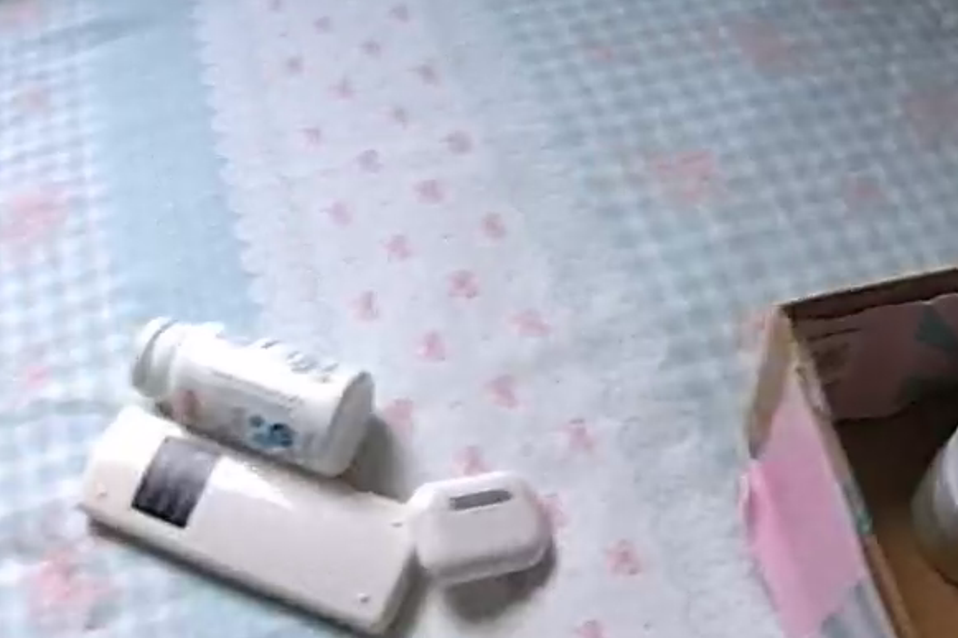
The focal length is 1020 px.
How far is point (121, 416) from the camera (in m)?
0.451
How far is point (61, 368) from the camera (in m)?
0.477
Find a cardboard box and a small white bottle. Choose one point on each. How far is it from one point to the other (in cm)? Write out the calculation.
Cardboard box: pixel (869, 373), depth ≈ 41.8 cm
Small white bottle: pixel (302, 411), depth ≈ 42.1 cm
Gap in the image plane ≈ 24.2 cm
Depth gap = 42.1 − 41.8 = 0.3 cm
Straight-line distance = √(gap in the image plane² + depth gap²) = √(24.2² + 0.3²) = 24.2 cm
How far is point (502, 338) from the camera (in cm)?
48.1
